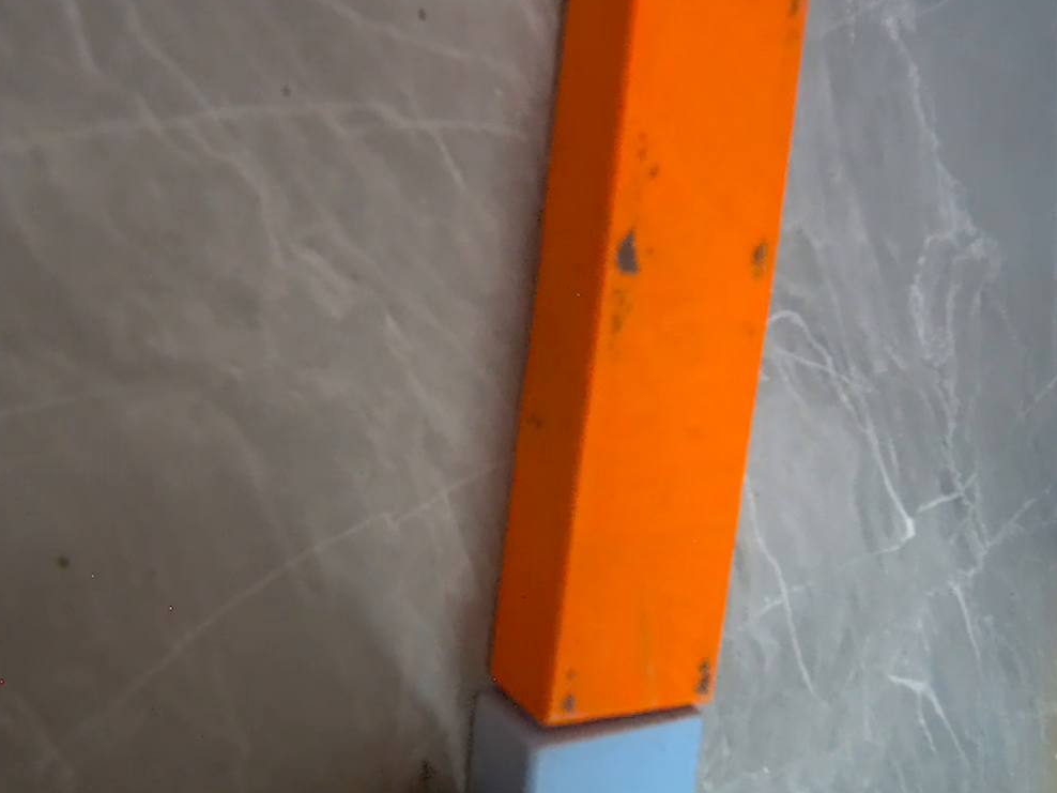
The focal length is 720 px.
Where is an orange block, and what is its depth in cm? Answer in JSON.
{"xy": [686, 26], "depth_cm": 8.2}
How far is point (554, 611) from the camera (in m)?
0.09
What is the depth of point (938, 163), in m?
0.13
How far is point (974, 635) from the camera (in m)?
0.16
